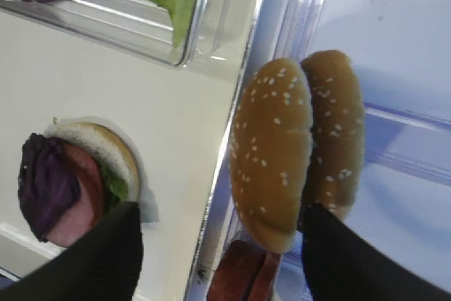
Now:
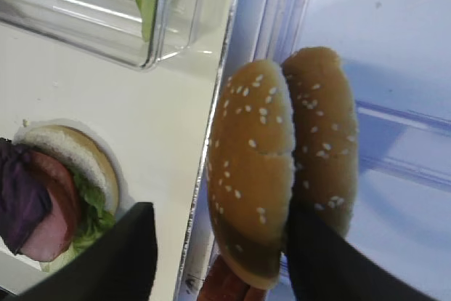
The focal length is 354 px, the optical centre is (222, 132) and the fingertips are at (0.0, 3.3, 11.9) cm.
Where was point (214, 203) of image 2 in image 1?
[240, 176]
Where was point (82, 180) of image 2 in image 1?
[107, 172]
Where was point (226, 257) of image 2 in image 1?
[250, 220]
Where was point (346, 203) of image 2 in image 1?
[353, 175]
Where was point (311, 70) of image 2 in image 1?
[325, 67]
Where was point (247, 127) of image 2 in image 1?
[272, 108]
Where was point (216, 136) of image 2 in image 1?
[243, 119]
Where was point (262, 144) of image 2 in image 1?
[285, 121]
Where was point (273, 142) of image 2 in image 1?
[295, 119]
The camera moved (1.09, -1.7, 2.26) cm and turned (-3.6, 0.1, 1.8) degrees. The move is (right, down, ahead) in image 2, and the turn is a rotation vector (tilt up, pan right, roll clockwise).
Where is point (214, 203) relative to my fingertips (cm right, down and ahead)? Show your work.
Same point in image 1: (240, 176)
Lens distortion: small
Corrected for the turn = (240, 176) rotated by (3.6, -0.1, -1.8) degrees = (240, 153)
Disparity in y = 153 - 203 = -50 px
Pixels from centre = 153 - 132 = 21 px
Depth = (focal length × move down - pixels from centre × move ahead) / disparity = (354 × (-1.7) - 21 × 2.26) / (-50) = (-601.8 - 47.46) / (-50) = -649.26 / (-50) = 13.0 cm
Right of the camera = (x - centre x) × depth / focal length = (214 - 222) × 13.0 / 354 = -0.3 cm
Down from the camera = (y - centre y) × depth / focal length = (203 - 132) × 13.0 / 354 = 2.6 cm
Offset = (right, down, depth) - fingertips = (-0.3, 2.6, 13.0) - (0.0, 3.3, 11.9) = (-0.3, -0.7, 1.1) cm
If I closed now, would that point be between the fingertips? maybe
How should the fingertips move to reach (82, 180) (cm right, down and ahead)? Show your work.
Same point in image 1: (107, 172)
Lens distortion: small
Corrected for the turn = (107, 172) rotated by (3.6, -0.1, -1.8) degrees = (108, 153)
Disparity in y = 153 - 180 = -27 px
Pixels from centre = 153 - 132 = 21 px
Depth = (focal length × move down - pixels from centre × move ahead) / disparity = (354 × (-1.7) - 21 × 2.26) / (-27) = (-601.8 - 47.46) / (-27) = -649.26 / (-27) = 24.0 cm
Right of the camera = (x - centre x) × depth / focal length = (82 - 222) × 24.0 / 354 = -9.5 cm
Down from the camera = (y - centre y) × depth / focal length = (180 - 132) × 24.0 / 354 = 3.3 cm
Offset = (right, down, depth) - fingertips = (-9.5, 3.3, 24.0) - (0.0, 3.3, 11.9) = (-9.5, 0.0, 12.1) cm
If I closed now, would that point be between the fingertips? no
